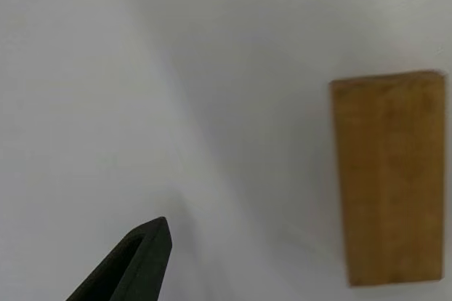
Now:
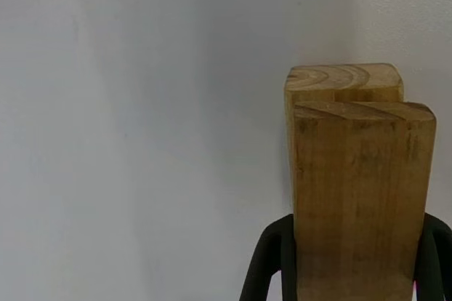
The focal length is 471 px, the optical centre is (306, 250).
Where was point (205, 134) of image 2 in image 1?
out of view
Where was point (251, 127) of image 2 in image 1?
out of view
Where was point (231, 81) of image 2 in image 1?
out of view
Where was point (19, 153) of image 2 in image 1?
out of view
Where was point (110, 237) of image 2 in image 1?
out of view
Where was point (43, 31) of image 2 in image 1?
out of view
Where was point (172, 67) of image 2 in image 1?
out of view
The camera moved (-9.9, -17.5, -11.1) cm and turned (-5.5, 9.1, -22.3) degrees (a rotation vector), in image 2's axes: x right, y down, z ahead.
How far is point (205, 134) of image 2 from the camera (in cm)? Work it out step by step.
Match in image 1: out of view, so can't triangulate
Depth ≈ 20.1 cm
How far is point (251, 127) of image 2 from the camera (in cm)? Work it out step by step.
Match in image 1: out of view, so can't triangulate
Depth ≈ 19.9 cm
